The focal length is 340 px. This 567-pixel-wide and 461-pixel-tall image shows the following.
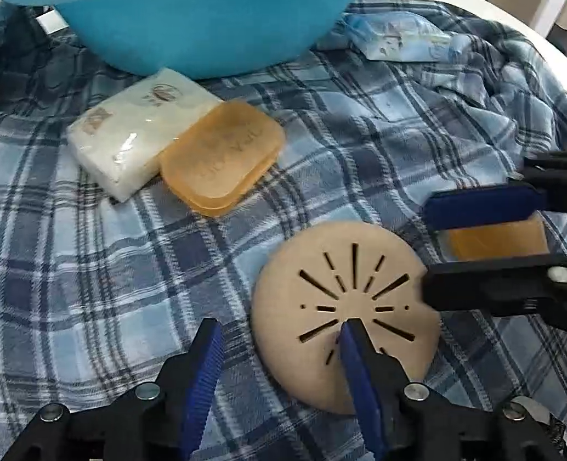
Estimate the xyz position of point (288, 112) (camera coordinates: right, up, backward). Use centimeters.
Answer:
(0.3, 6.8, -18.8)

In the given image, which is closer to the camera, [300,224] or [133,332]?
[133,332]

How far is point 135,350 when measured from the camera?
124 millimetres

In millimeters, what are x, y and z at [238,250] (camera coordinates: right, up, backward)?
(-20, -9, -150)

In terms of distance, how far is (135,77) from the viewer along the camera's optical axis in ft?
0.658

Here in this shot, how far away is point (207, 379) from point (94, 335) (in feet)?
0.223

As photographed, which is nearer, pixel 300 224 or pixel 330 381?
pixel 330 381

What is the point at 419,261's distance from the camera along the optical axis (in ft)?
0.455

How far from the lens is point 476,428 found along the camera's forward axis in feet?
0.202

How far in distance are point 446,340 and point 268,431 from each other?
8.6cm

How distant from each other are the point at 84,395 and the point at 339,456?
0.358 feet

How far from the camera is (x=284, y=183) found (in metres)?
0.168

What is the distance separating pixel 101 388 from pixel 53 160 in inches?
4.91

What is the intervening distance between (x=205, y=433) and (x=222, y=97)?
0.181 m

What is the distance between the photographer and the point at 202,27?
150 mm

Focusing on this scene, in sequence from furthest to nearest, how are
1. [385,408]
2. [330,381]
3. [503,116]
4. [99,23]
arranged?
[503,116] > [99,23] > [330,381] > [385,408]

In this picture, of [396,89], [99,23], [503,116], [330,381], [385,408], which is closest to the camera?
[385,408]

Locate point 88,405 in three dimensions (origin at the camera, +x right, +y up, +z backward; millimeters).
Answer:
(-83, -74, -111)

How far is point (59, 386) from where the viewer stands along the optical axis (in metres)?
0.110

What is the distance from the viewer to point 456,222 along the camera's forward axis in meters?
0.129

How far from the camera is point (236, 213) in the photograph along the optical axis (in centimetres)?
15.9

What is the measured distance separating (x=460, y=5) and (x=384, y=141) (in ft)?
1.285

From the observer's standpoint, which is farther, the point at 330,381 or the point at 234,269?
the point at 234,269
